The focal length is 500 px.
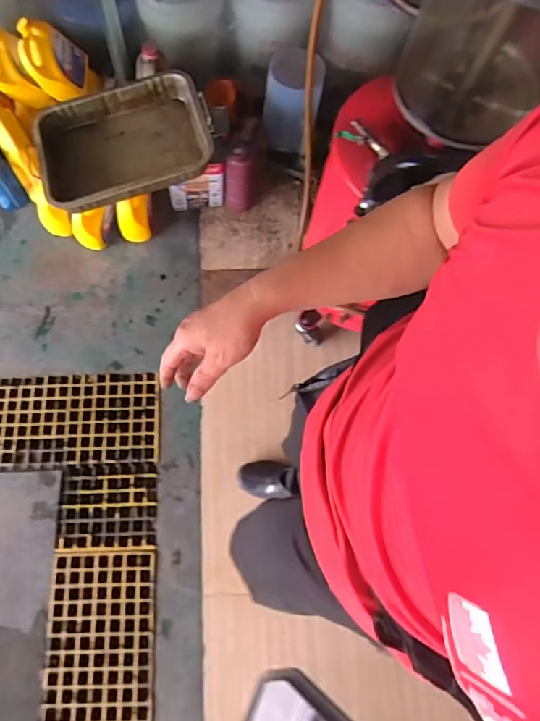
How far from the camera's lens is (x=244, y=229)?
179.4 centimetres

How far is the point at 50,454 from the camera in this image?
150.1 cm

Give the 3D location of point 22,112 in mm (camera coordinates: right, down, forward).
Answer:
(-848, -849, 1566)

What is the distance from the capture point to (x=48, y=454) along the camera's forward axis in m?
1.50

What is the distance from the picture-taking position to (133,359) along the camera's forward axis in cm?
161.2

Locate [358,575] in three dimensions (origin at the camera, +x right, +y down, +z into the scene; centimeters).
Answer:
(7.9, 20.0, 50.8)

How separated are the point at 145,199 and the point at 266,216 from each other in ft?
1.57

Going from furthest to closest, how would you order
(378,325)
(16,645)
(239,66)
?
(239,66) > (16,645) > (378,325)

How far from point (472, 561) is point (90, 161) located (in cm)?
152.3

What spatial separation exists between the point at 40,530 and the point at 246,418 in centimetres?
67.3

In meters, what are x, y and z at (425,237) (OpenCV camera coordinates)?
(0.150, -0.124, 0.503)

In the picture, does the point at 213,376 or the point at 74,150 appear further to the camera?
the point at 74,150

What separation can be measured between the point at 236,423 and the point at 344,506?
1.08m

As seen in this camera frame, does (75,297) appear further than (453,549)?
Yes

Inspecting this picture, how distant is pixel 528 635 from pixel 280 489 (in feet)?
4.05

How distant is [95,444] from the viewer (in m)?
1.51

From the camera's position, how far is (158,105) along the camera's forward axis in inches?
61.66

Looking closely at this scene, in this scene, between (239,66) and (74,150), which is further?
(239,66)

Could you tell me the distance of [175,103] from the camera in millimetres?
1586

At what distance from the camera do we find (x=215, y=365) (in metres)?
0.51

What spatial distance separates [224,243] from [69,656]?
132.1 cm

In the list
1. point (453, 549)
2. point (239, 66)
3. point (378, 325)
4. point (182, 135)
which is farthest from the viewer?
point (239, 66)

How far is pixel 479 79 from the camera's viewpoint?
2.841ft
